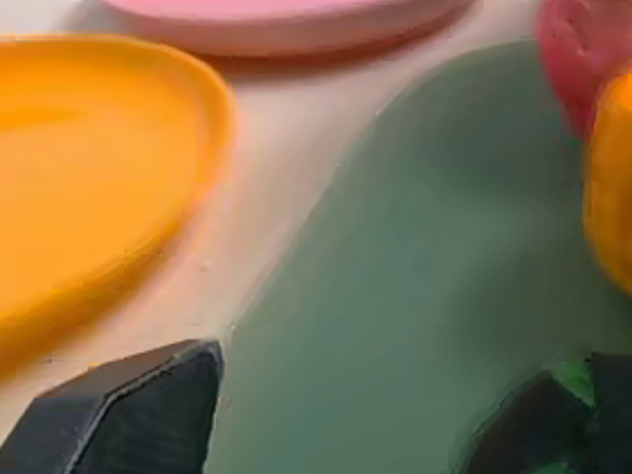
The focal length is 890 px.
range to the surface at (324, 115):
319 millimeters
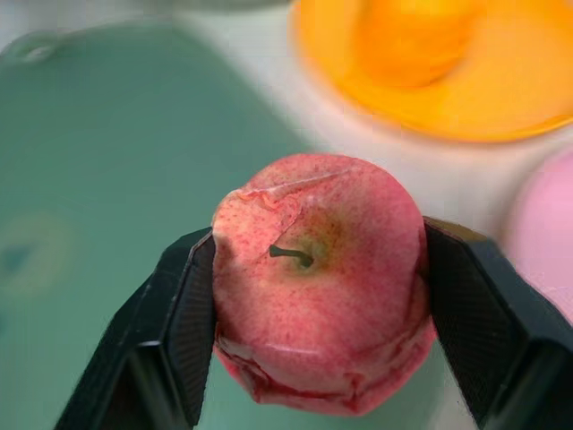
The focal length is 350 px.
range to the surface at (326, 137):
215 millimeters
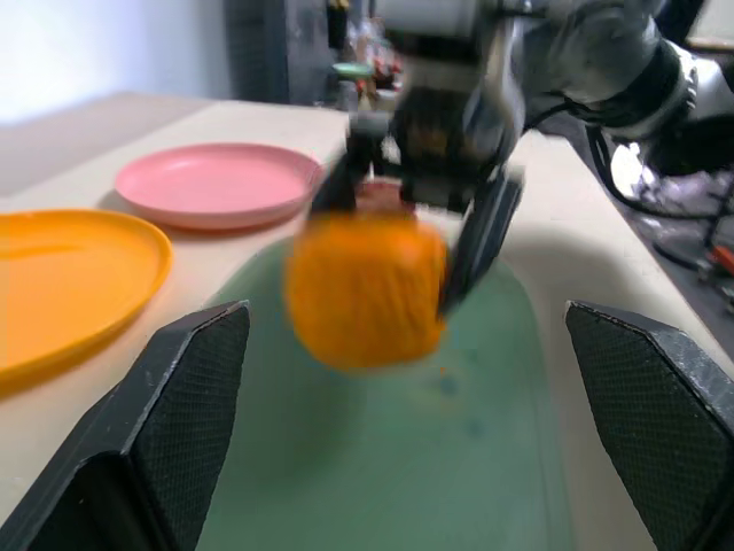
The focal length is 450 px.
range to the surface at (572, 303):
99 millimeters
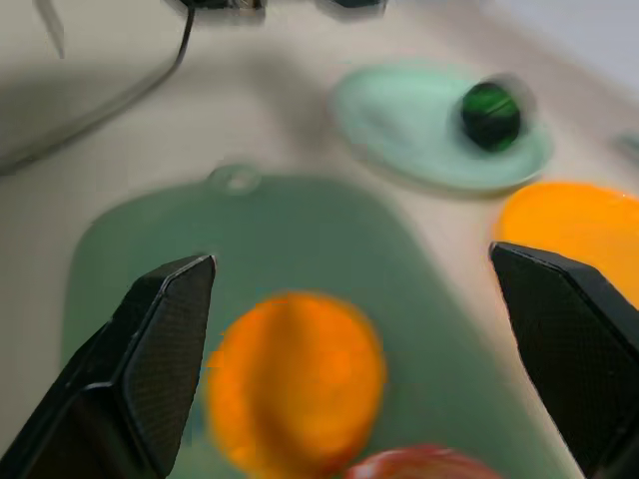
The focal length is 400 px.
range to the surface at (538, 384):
80 millimeters
